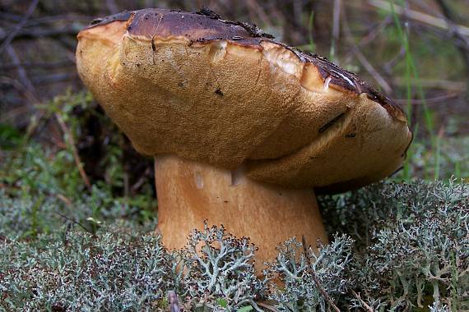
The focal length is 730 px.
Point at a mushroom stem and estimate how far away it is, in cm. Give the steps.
Location: (232, 207)
Edge pixels: (156, 189), (322, 227)
Size in the image = √((322 − 156)² + (227 − 189)²) = 170 px
Physical size ≈ 7.6 cm
Distance from the camera = focal length × physical size ÷ size in the image = 730 × 7.6 ÷ 170 = 32.6 cm
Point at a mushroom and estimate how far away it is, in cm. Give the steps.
Location: (237, 122)
Edge pixels: (76, 51), (380, 179)
Size in the image = √((380 − 76)² + (179 − 51)²) = 330 px
Physical size ≈ 13.3 cm
Distance from the camera = focal length × physical size ÷ size in the image = 730 × 13.3 ÷ 330 = 29.4 cm
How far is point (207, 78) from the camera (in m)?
0.273
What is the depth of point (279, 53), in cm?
27.1
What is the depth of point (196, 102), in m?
0.283
